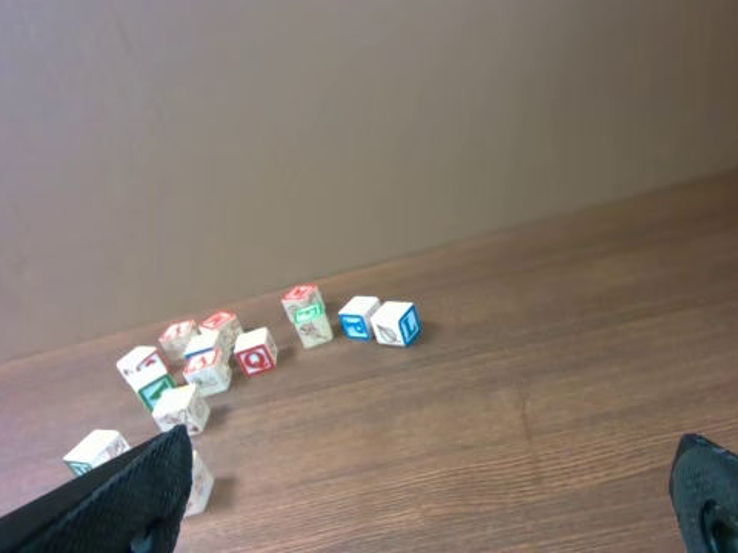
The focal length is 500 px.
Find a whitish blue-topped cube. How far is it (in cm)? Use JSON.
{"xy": [355, 314], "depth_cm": 47.3}
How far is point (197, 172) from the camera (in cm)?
56.8
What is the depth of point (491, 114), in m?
0.566
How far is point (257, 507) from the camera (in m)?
0.330
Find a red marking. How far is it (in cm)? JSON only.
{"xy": [216, 321], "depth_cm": 52.7}
